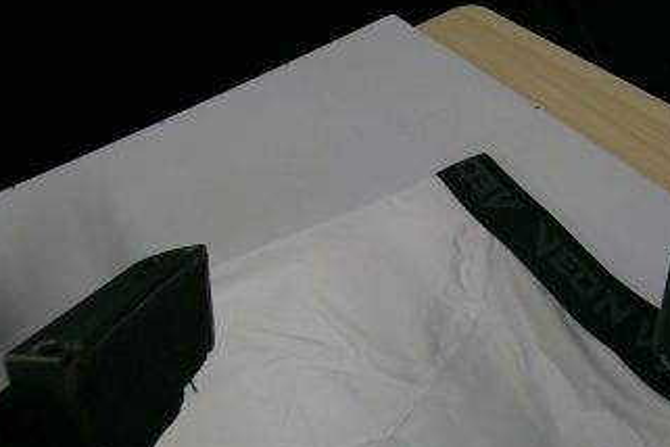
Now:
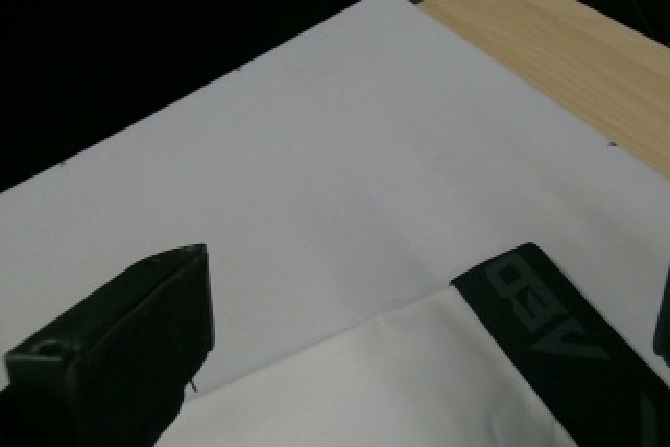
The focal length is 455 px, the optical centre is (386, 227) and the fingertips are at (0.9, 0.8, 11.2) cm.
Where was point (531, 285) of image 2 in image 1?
[482, 174]
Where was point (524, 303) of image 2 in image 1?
[478, 183]
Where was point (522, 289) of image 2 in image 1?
[477, 176]
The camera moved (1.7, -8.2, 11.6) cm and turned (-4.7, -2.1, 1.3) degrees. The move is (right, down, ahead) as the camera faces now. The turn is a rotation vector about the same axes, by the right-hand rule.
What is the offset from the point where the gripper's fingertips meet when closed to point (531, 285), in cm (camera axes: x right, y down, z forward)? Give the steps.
In image 1: (482, 174)
Lens distortion: small
Corrected for the turn = (482, 174) rotated by (4.7, 2.1, -1.3) degrees = (499, 133)
Disparity in y = 133 - 285 = -152 px
Pixels from centre = 133 - 227 = -94 px
Depth = (focal length × move down - pixels from centre × move ahead) / disparity = (455 × (-8.2) - (-94) × 11.6) / (-152) = (-3731 - (-1090.4)) / (-152) = -2640.6 / (-152) = 17.4 cm
Right of the camera = (x - centre x) × depth / focal length = (531 - 386) × 17.4 / 455 = 5.5 cm
Down from the camera = (y - centre y) × depth / focal length = (285 - 227) × 17.4 / 455 = 2.2 cm
From the fingertips = (right, down, depth) - fingertips = (5.5, 2.2, 17.4) - (0.9, 0.8, 11.2) = (4.6, 1.4, 6.2) cm
Between the fingers? no
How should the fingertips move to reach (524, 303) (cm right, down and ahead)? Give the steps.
In image 1: (478, 183)
Lens distortion: small
Corrected for the turn = (478, 183) rotated by (4.7, 2.1, -1.3) degrees = (495, 142)
Disparity in y = 142 - 303 = -161 px
Pixels from centre = 142 - 227 = -85 px
Depth = (focal length × move down - pixels from centre × move ahead) / disparity = (455 × (-8.2) - (-85) × 11.6) / (-161) = (-3731 - (-986)) / (-161) = -2745 / (-161) = 17.0 cm
Right of the camera = (x - centre x) × depth / focal length = (524 - 386) × 17.0 / 455 = 5.2 cm
Down from the camera = (y - centre y) × depth / focal length = (303 - 227) × 17.0 / 455 = 2.8 cm
From the fingertips = (right, down, depth) - fingertips = (5.2, 2.8, 17.0) - (0.9, 0.8, 11.2) = (4.3, 2.0, 5.8) cm
Between the fingers? no
